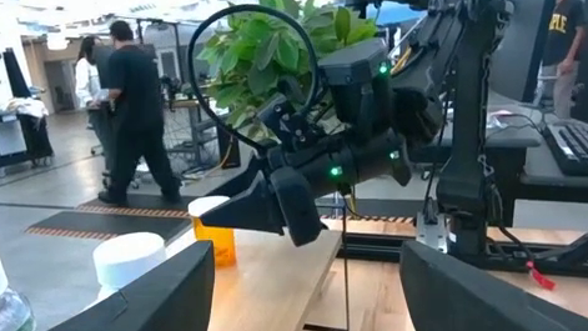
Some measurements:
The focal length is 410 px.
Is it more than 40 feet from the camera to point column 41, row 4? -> No.
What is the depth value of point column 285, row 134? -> 1.2 feet.
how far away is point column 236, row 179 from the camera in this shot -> 1.4 feet.
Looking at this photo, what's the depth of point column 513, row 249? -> 2.2 feet.
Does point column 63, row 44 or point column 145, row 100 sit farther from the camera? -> Point column 63, row 44.
